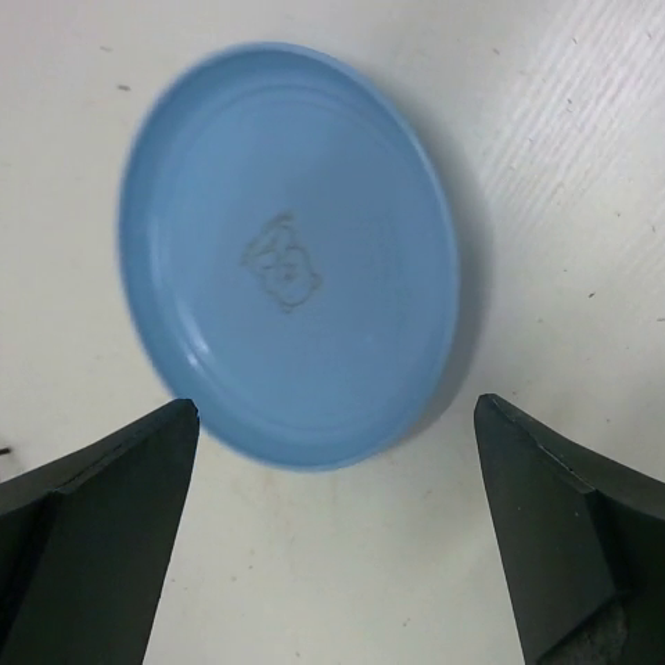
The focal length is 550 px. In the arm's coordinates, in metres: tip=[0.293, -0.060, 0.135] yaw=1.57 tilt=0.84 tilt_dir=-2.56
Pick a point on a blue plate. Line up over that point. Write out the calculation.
Blue plate: pixel (288, 243)
Where the gripper would land: (472, 336)
Error right in the picture ≈ -0.085 m
Error up in the picture ≈ 0.040 m
Picture right, in the arm's axes = (cos(yaw), sin(yaw)) = (cos(1.57), sin(1.57)) = (0.001, 1.000)
Picture up, in the arm's axes = (-sin(yaw), cos(yaw)) = (-1.000, 0.001)
Move = error right × picture right + error up × picture up = -0.085 × (0.001, 1.000) + 0.040 × (-1.000, 0.001) = (-0.040, -0.085) m
Goal = tip + move = (0.293, -0.060) + (-0.040, -0.085) = (0.253, -0.145) m
Distance to move = √((-0.040)² + (-0.085)²) = 0.094 m
Already lined up (within 0.02 m)? 0.094 ≥ 0.02, so no
